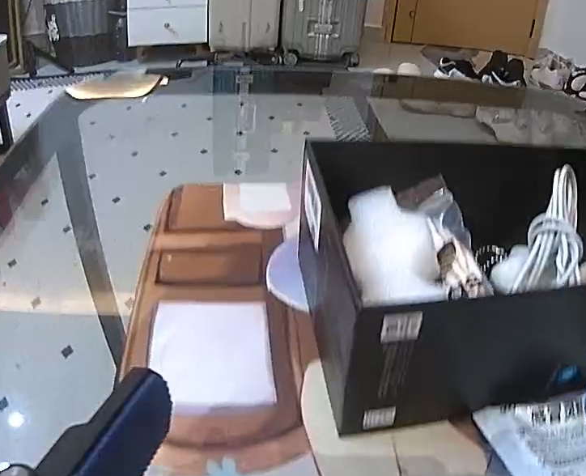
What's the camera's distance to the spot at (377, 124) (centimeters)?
47.9 centimeters
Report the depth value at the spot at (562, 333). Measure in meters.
0.169 meters
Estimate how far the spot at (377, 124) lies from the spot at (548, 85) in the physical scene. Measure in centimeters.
188.7 centimeters
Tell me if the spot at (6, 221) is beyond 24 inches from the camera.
nope
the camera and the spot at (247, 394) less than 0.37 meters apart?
yep
